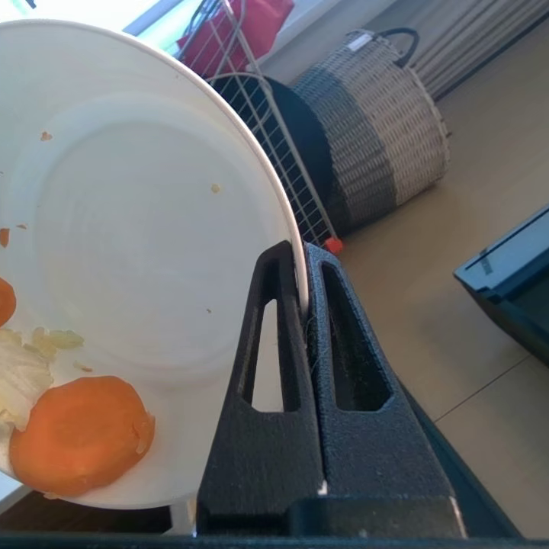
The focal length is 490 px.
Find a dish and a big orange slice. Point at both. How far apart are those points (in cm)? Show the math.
Dish: at (90, 190), depth ~ 15.2 cm
Big orange slice: at (81, 435), depth ~ 14.3 cm
Offset across the image ~ 7.4 cm
Depth offset = 15.2 - 14.3 = 0.9 cm
Total distance = sqrt(offset across the image**2 + depth offset**2) = sqrt(7.4**2 + 0.9**2) = 7.5 cm
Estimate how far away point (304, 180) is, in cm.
100.8
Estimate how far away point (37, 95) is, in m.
0.13
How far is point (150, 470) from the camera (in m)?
0.15
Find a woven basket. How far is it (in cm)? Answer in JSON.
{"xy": [378, 115], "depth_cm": 101.5}
